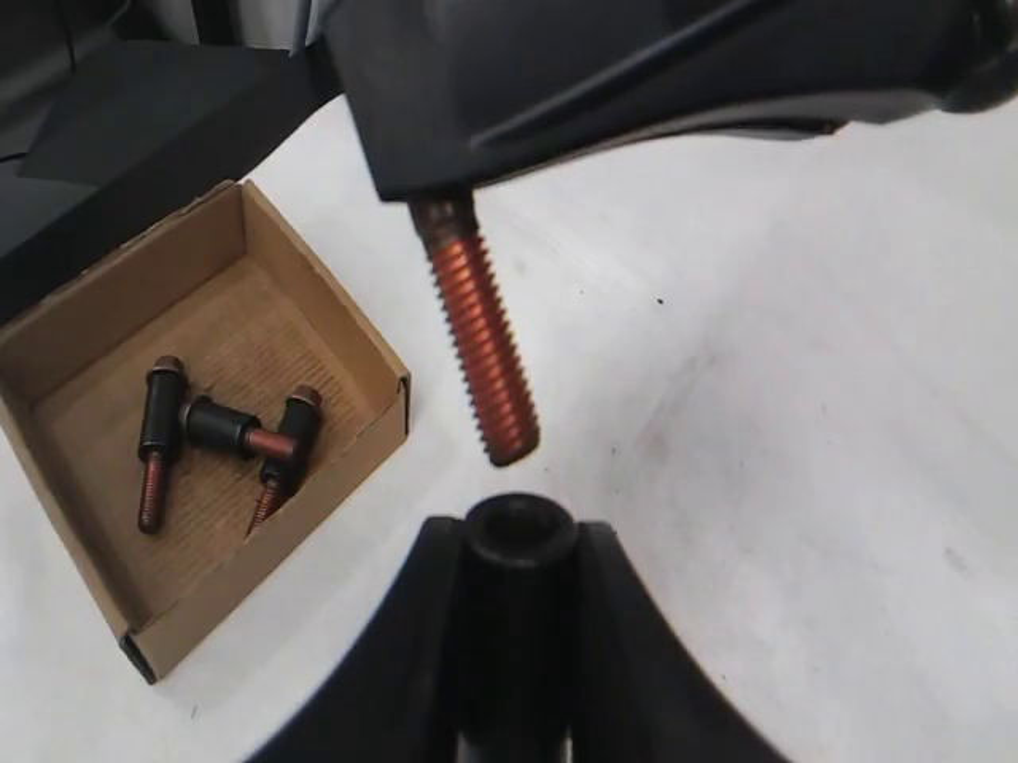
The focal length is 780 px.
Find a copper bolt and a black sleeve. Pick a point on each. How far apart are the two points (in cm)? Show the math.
Copper bolt: pixel (479, 340), depth ≈ 10.4 cm
Black sleeve: pixel (517, 533), depth ≈ 10.4 cm
Offset in the image plane ≈ 2.6 cm
Depth offset = 10.4 − 10.4 = 0.0 cm
Total distance = √(offset in the image plane² + depth offset²) = √(2.6² + 0.0²) = 2.6 cm
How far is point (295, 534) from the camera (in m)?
0.33
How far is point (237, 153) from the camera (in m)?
0.46
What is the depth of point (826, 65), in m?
0.09
